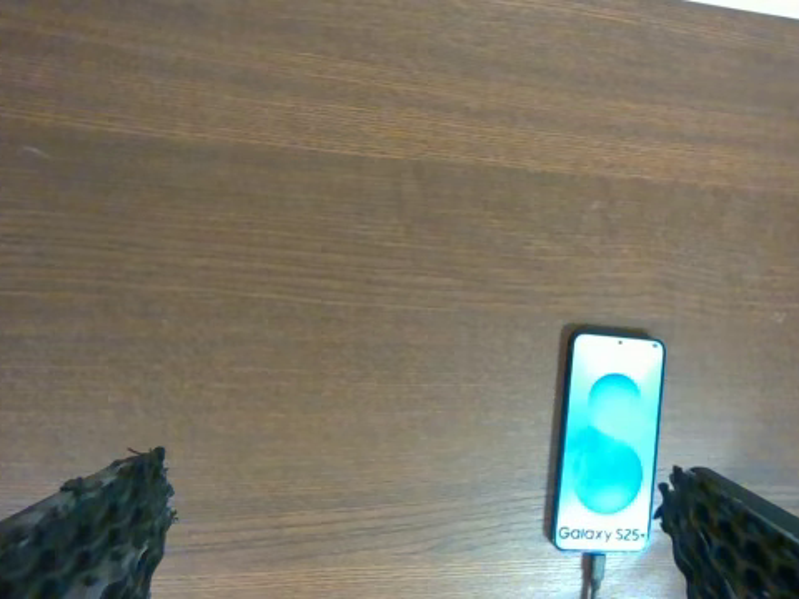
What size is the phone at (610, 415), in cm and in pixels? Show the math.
Real span: about 15.8 cm
Opposite edges: (599, 551), (617, 336)
Span in pixels = sqrt((617 - 599)^2 + (551 - 336)^2) = 216 px
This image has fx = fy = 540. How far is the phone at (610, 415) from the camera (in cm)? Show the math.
Distance = focal length * real span / span in pixels = 540 * 15.8 / 216 = 39.5 cm
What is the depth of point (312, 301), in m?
0.364
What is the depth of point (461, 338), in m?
0.384
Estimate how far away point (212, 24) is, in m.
0.356
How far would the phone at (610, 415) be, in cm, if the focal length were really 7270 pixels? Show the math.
Distance = focal length * real span / span in pixels = 7270 * 15.8 / 216 = 531.8 cm
